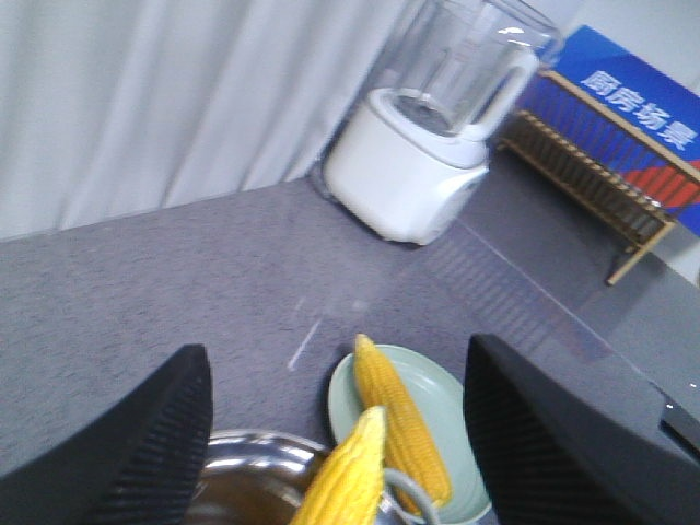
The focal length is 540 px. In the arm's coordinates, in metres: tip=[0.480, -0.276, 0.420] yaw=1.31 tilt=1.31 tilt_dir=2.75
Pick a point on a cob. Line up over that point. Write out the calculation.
Cob: at (343, 494)
Where the gripper would land: below the picture
Error right in the picture ≈ 0.098 m
Error up in the picture ≈ 0.072 m
Picture right, in the arm's axes = (cos(yaw), sin(yaw)) = (cos(1.31), sin(1.31)) = (0.258, 0.966)
Picture up, in the arm's axes = (-sin(yaw), cos(yaw)) = (-0.966, 0.258)
Move = error right × picture right + error up × picture up = 0.098 × (0.258, 0.966) + 0.072 × (-0.966, 0.258) = (-0.044, 0.113) m
Goal = tip + move = (0.480, -0.276) + (-0.044, 0.113) = (0.436, -0.163) m
Length of the move = √((-0.044)² + 0.113²) = 0.121 m
Lined up to begin with (within 0.02 m)? 0.121 ≥ 0.02, so no
